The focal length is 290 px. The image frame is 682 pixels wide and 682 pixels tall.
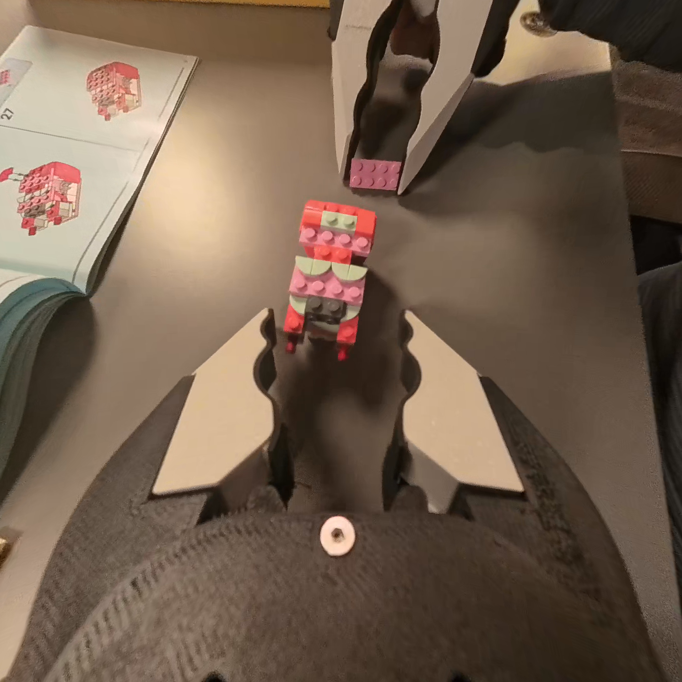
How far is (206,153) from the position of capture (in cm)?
18.7

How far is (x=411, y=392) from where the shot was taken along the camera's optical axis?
106 mm

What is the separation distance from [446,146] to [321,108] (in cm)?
9.5

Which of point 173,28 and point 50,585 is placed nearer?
point 50,585

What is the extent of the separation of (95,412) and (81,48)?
0.263m

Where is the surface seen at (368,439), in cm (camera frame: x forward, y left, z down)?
(14.2, -1.3, 4.9)

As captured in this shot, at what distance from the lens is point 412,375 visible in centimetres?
10.3

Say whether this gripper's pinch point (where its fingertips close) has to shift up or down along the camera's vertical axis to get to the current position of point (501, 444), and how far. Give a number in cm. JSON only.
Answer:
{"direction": "down", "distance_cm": 4.1}

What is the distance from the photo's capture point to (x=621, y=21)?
0.194 meters

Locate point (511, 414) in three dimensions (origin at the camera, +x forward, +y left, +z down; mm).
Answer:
(79, -47, 20)

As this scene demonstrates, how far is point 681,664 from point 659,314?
0.622 feet

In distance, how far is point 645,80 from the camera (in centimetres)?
128.9

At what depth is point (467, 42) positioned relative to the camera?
0.142 metres

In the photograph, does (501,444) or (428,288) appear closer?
(501,444)

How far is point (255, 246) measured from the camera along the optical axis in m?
0.170

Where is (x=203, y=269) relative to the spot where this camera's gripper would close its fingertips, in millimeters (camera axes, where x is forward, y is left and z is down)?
(10, 79, -26)

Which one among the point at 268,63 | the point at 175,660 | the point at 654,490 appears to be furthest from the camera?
the point at 268,63

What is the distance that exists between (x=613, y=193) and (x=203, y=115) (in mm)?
293

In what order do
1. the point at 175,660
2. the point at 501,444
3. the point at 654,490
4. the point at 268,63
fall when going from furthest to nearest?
the point at 268,63
the point at 654,490
the point at 501,444
the point at 175,660

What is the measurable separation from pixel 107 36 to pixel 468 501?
361mm

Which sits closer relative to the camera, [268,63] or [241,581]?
[241,581]

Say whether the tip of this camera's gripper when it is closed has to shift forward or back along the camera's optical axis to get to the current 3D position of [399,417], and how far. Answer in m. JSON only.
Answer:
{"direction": "back", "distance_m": 0.072}

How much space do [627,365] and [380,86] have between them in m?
0.254

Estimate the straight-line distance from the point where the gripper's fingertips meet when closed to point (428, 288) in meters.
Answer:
0.057

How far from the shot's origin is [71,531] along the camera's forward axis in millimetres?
54

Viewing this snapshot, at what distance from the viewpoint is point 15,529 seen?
4.71 inches

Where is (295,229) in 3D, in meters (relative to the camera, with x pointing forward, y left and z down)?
(0.175, 0.028, -0.068)
